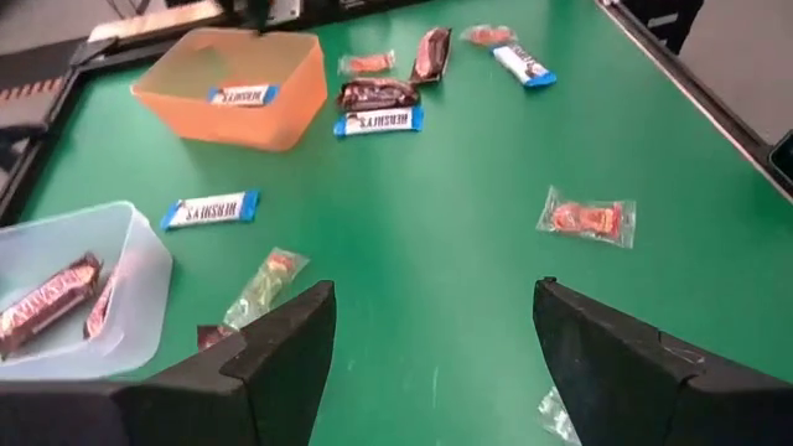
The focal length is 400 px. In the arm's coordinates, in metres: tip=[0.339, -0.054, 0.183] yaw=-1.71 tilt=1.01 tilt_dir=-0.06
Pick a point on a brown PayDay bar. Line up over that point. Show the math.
Brown PayDay bar: at (29, 316)
Going straight down, the gripper lands at: (455, 432)
Gap right in the image ~ -0.339 m
Gap up in the image ~ 0.088 m
Image right, in the arm's axes = (cos(yaw), sin(yaw)) = (cos(-1.71), sin(-1.71)) = (-0.139, -0.990)
Image up, in the arm's axes = (-sin(yaw), cos(yaw)) = (0.990, -0.139)
Move = gap right * image right + gap up * image up = -0.339 * (-0.139, -0.990) + 0.088 * (0.990, -0.139) = (0.134, 0.323) m
Target = tip + move = (0.339, -0.054) + (0.134, 0.323) = (0.473, 0.269) m
Length of the move = sqrt(0.134**2 + 0.323**2) = 0.350 m
Lined up to begin with (within 0.02 m)? 0.350 >= 0.02, so no
